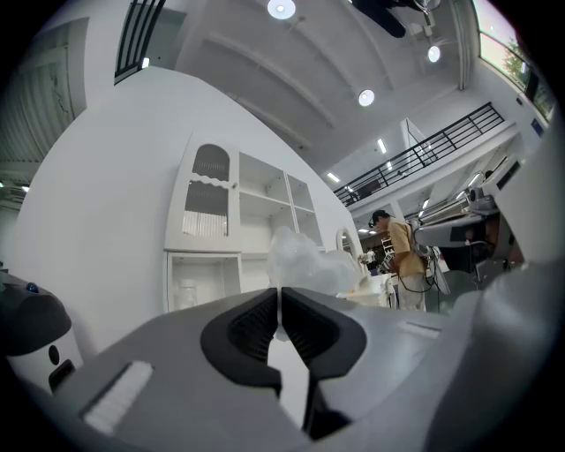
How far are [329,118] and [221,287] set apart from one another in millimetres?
6279

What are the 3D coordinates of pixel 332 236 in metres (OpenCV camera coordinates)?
(0.721, 0.166, 1.729)

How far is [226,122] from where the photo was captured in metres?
1.180

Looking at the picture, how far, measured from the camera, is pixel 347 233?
1918 millimetres

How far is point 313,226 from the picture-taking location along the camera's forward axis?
1.088 meters

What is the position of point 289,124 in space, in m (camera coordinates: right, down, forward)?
(0.397, -3.940, 4.575)

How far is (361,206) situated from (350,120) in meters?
3.593

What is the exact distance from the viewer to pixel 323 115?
4.204m

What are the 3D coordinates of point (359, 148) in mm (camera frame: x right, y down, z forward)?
(3648, -3411, 5028)

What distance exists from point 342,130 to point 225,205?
632.1 centimetres

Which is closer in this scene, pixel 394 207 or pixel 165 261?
pixel 165 261

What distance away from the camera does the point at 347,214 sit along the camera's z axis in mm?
2547

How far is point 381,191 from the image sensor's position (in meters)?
3.718

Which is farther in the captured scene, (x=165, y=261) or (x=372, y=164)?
(x=372, y=164)

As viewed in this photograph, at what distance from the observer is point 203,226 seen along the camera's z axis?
479 mm

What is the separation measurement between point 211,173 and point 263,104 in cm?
513.4

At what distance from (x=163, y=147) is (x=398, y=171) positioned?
5934 millimetres

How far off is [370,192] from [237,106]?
485.9 centimetres

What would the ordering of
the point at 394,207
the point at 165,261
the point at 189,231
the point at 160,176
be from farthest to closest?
the point at 394,207 → the point at 160,176 → the point at 189,231 → the point at 165,261

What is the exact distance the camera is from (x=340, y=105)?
379.5 centimetres

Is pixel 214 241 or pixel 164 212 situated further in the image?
pixel 164 212

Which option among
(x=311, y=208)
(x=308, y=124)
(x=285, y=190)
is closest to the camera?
(x=285, y=190)

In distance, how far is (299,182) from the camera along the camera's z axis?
1.165m
